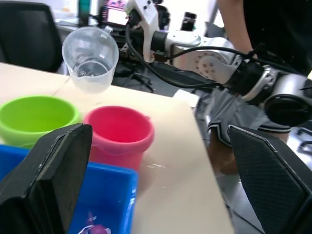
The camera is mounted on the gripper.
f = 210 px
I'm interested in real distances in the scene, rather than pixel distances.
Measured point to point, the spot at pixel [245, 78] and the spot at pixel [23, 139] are 13 inches apart.
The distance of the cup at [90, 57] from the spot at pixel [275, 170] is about 14 inches.
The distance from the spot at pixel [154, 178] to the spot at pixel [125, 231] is 7 inches.
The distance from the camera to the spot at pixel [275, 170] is 3 inches.
